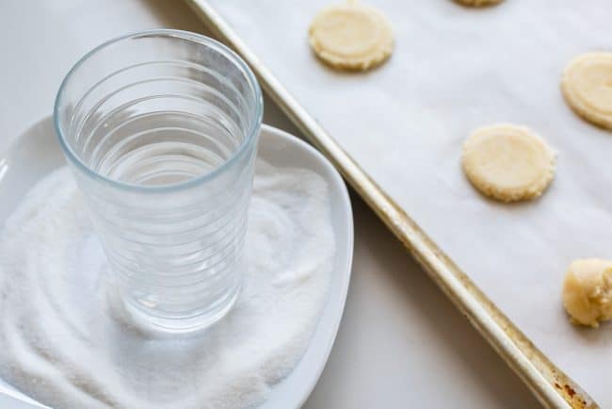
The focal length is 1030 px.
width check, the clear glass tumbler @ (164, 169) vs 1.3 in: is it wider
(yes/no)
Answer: Yes.
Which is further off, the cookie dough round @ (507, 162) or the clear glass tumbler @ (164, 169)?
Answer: cookie dough round
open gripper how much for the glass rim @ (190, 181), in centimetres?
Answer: 8.3
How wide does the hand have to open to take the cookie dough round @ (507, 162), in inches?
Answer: 2.0
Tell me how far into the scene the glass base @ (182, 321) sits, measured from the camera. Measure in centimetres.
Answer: 47.5
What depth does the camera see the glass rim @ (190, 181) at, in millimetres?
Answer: 400
